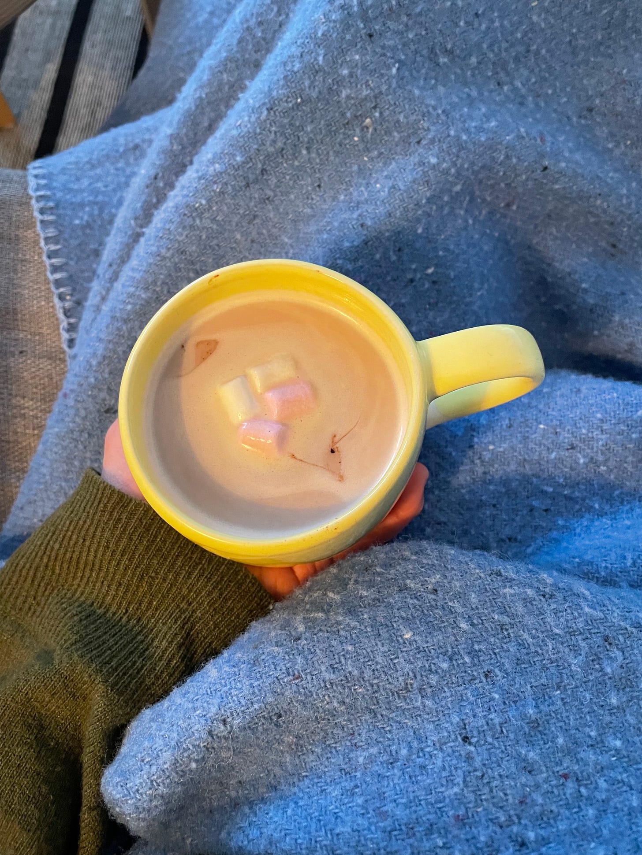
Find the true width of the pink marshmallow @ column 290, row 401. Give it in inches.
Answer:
0.5 in
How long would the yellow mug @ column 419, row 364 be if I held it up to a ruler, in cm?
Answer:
13.3 cm
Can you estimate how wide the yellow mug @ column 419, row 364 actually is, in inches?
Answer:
3.4 in
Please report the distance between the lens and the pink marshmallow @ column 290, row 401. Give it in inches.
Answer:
11.8 in
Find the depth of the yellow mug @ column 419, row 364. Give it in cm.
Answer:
28.8 cm
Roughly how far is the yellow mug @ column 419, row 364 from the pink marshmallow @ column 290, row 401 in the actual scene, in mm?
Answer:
44 mm
